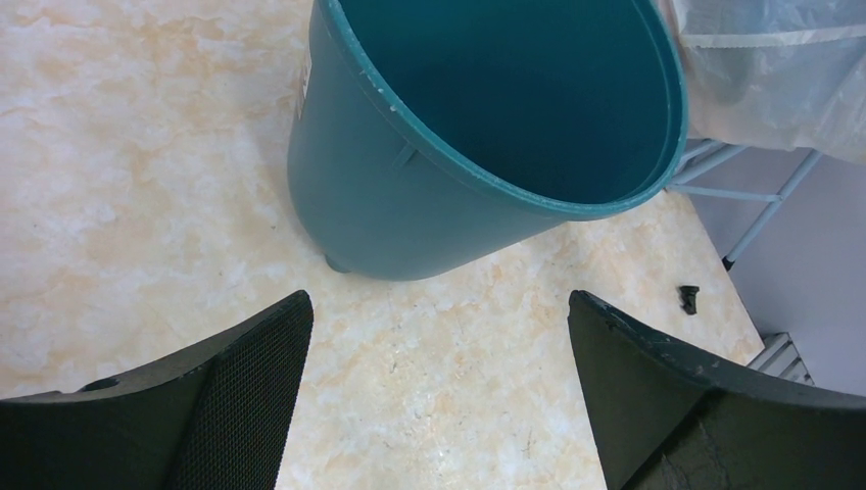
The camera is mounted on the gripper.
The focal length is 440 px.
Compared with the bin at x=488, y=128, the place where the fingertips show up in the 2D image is lower.
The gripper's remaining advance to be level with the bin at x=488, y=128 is 29 centimeters.
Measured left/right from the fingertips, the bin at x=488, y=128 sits 5 centimeters to the right.
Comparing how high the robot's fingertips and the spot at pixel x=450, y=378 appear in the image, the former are higher.
